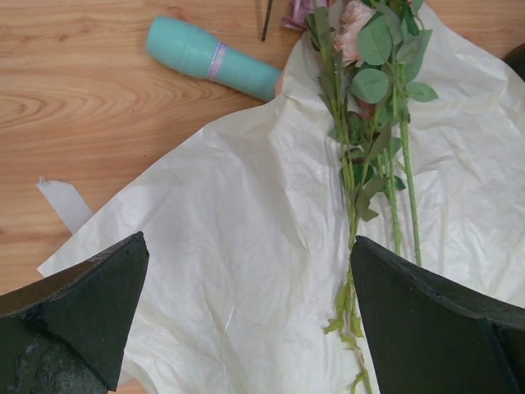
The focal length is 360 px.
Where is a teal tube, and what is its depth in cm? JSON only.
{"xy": [184, 47], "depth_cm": 31.8}
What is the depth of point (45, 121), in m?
0.327
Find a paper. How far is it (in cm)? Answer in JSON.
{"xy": [232, 204], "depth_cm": 30.6}
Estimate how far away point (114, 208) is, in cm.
29.4
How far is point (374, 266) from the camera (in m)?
0.122
